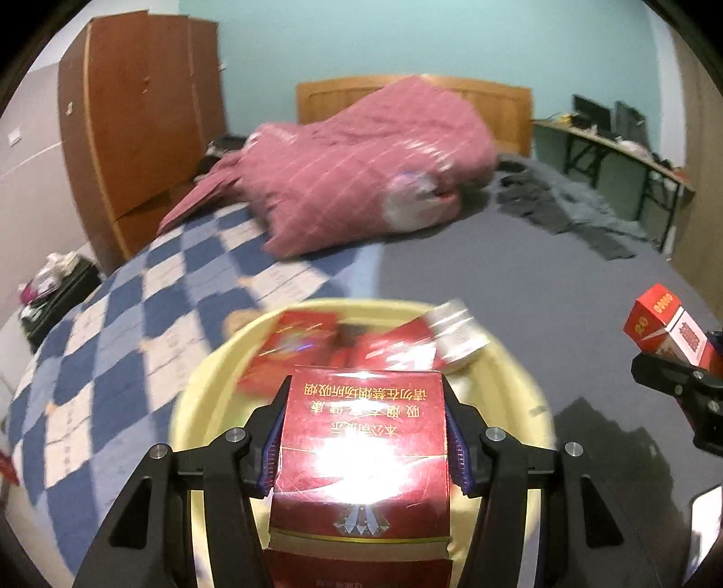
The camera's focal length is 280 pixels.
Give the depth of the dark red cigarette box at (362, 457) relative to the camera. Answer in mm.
It's 81 millimeters away.
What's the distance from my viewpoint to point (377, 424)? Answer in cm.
Maybe 8.9 centimeters.
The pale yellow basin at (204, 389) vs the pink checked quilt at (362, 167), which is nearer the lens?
The pale yellow basin is the nearer one.
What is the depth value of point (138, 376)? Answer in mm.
It's about 281 millimeters away.
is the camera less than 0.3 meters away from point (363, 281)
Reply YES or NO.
NO
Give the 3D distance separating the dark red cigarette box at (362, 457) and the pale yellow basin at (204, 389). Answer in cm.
Roughly 18.9 centimeters in a straight line.
